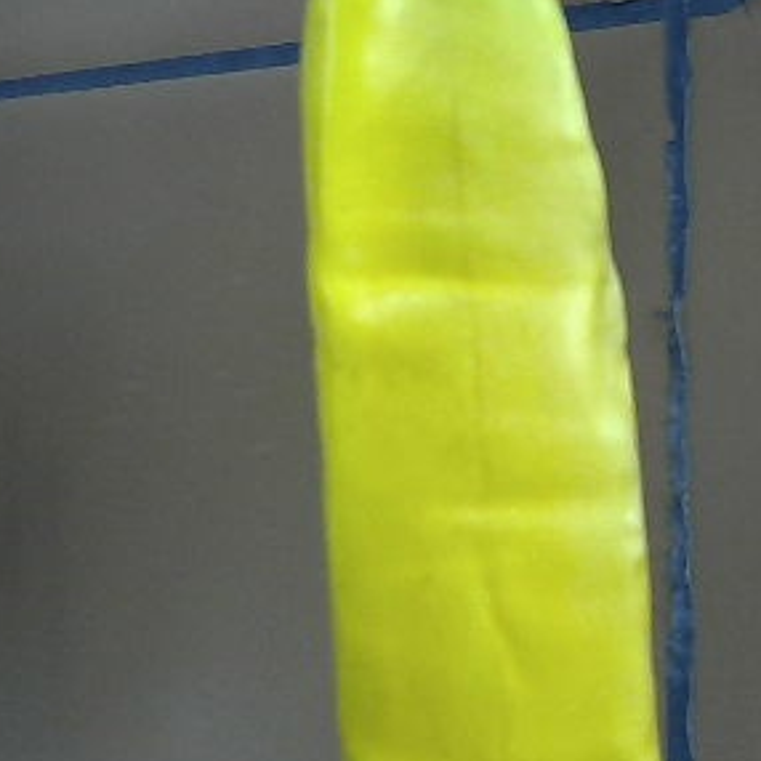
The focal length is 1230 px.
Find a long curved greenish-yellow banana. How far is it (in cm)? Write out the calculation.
Position in the image: (474, 373)
Endpoints: (316, 359), (624, 336)
Size in pixels = √((624 − 316)² + (359 − 336)²) = 309 px
Real size ≈ 3.2 cm
Distance from the camera = focal length × real size ÷ size in pixels = 1230 × 3.2 ÷ 309 = 12.7 cm
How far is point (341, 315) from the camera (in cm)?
12.3
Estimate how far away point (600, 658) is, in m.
0.118
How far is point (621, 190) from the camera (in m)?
0.446
